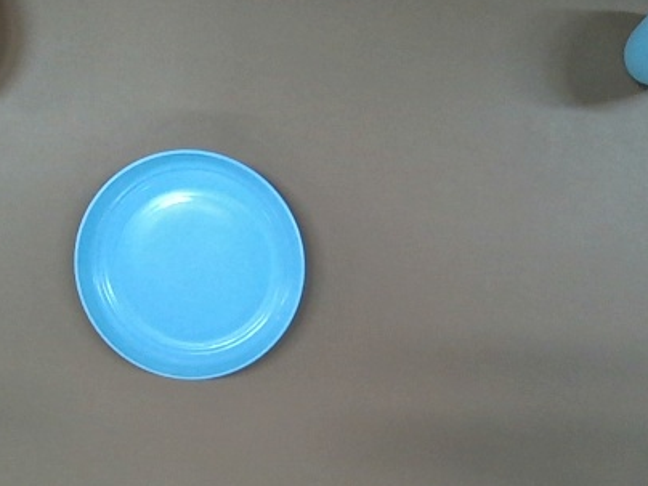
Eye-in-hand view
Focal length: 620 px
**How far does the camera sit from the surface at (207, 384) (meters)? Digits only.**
0.559

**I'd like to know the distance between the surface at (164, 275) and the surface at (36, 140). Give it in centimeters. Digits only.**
16.4

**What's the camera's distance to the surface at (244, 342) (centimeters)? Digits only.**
54.5

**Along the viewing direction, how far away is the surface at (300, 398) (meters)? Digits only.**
0.564

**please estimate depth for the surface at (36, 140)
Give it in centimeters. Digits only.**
53.8

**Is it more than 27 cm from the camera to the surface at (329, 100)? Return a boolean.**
True

